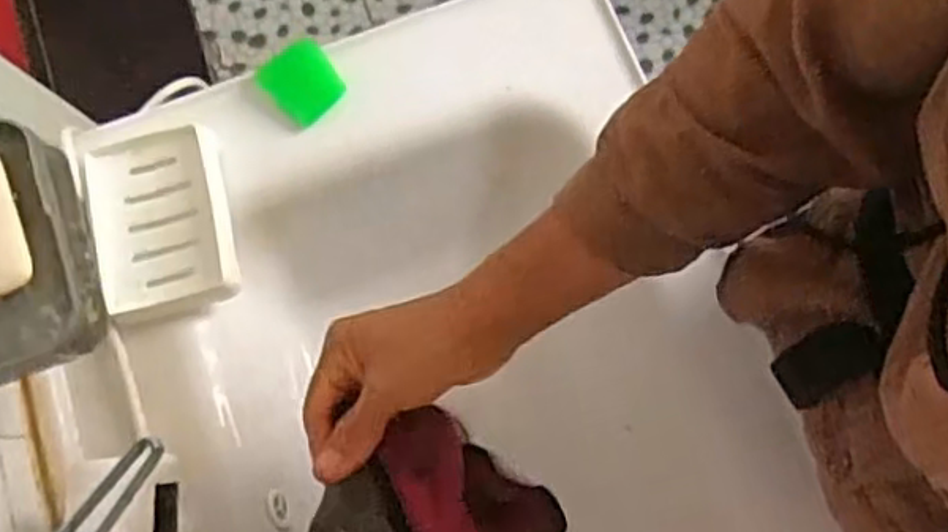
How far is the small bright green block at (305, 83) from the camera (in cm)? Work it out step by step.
Edges: (279, 52), (326, 114)
Actual size ≈ 5.8 cm
Size in pixels = √((326 − 279)² + (114 − 52)²) = 78 px
Focal length ≈ 900 px
Distance = focal length × actual size ÷ size in pixels = 900 × 5.8 ÷ 78 = 66.9 cm
